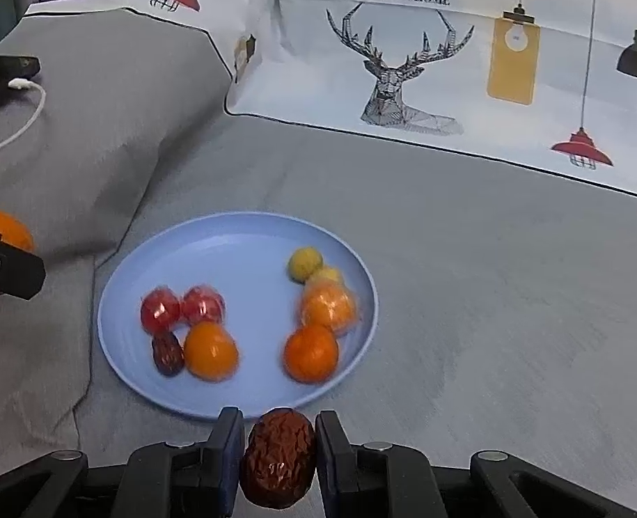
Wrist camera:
Q: Depth of pixel <202, 46> from the viewer?
A: 526mm
Q: From the camera, how far is pixel <76, 210>?
A: 367mm
Q: Compare the depth of pixel <554, 128> and pixel <276, 226>. Which is farther?
A: pixel <554, 128>
Q: Compare the depth of pixel <238, 311> and pixel <24, 399>. Which is farther?
A: pixel <238, 311>
Q: Could you estimate how far pixel <636, 374> is from the camera?
A: 338mm
Q: Straight-line distance, pixel <554, 128> to pixel <238, 311>?
A: 465mm
